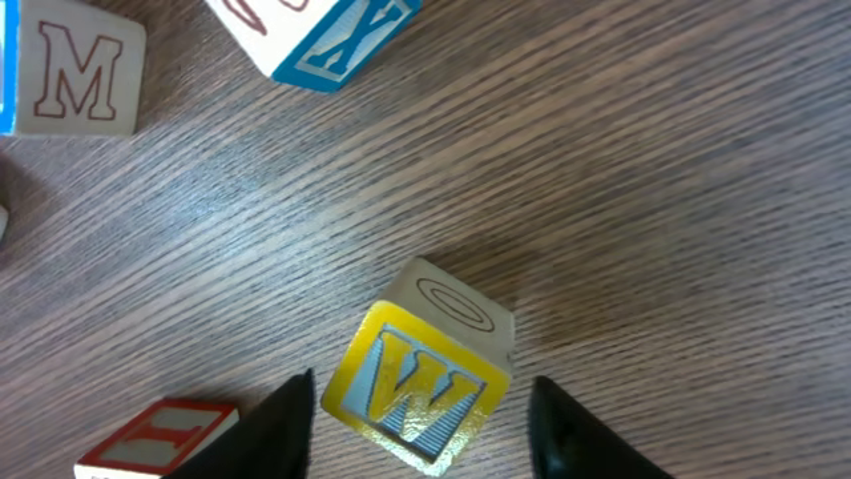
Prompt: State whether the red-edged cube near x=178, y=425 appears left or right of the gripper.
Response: Left.

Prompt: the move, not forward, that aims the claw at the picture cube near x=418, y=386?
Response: Left by 0.000m / up by 0.010m.

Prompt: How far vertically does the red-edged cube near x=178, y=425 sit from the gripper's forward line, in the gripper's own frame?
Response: Down by 0.031m.

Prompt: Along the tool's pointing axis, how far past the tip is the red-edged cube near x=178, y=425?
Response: 0.019m.

